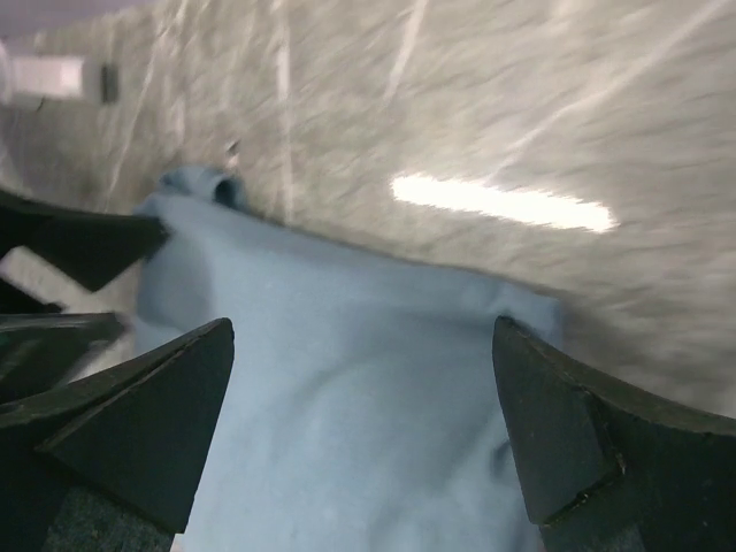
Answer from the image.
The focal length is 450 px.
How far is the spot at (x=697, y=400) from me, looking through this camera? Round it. It's roughly 5 inches from the lens.
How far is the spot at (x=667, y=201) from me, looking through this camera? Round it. It's roughly 5 inches from the lens.
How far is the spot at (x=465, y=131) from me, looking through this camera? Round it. It's roughly 6 inches from the lens.
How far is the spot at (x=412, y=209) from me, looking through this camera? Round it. It's roughly 7 inches from the lens.
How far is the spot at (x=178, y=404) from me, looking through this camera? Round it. It's roughly 4 inches from the lens.
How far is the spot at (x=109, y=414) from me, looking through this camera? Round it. It's roughly 3 inches from the lens.
